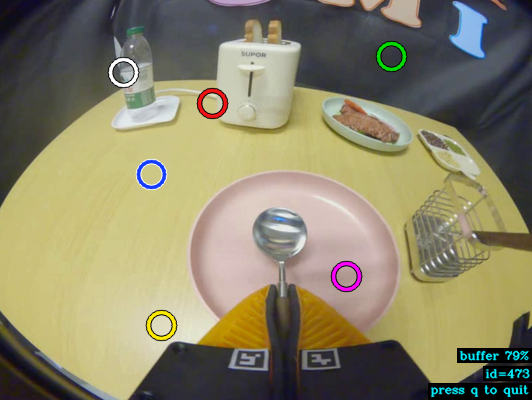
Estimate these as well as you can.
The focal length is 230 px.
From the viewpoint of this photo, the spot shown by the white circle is 0.274 metres away.
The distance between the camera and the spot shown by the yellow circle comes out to 0.158 metres.
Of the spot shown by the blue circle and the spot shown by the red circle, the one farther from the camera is the spot shown by the red circle.
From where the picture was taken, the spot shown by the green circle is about 0.497 metres away.
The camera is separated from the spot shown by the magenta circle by 0.200 metres.
